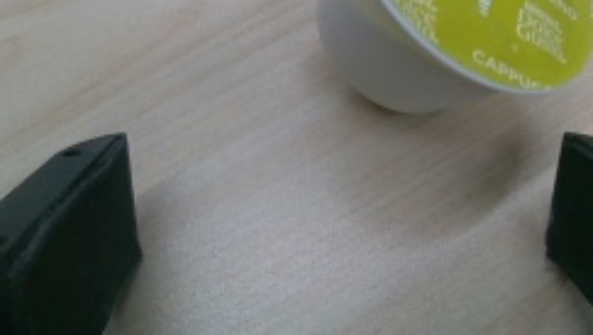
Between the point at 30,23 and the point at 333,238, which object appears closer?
the point at 333,238

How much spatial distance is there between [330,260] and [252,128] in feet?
0.110

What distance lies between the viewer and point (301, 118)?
119 millimetres

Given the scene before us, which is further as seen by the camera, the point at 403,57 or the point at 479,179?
the point at 479,179

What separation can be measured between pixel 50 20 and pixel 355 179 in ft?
0.281

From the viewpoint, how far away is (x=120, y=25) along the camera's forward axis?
0.129 metres

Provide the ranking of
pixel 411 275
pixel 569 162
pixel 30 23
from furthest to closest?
pixel 30 23, pixel 411 275, pixel 569 162

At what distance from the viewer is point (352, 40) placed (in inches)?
3.74

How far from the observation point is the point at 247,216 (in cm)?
10.9

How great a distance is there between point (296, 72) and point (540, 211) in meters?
0.061

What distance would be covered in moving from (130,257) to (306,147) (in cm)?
4.3

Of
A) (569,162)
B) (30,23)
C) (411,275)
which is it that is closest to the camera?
(569,162)

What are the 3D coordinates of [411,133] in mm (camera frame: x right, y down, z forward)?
(25, -8, 117)

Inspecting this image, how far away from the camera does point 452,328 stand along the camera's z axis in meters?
0.101

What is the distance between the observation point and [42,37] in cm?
12.7

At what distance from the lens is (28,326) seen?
2.41 inches

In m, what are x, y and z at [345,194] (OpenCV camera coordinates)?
(0.010, 0.005, 0.112)

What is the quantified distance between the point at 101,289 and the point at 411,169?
66 mm

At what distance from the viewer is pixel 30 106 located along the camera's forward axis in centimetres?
11.9

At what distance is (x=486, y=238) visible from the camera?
0.355ft

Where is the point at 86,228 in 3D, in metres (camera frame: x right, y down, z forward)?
(-0.029, 0.008, 0.074)

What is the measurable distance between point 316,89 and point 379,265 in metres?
0.042

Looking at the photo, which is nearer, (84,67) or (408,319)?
(408,319)
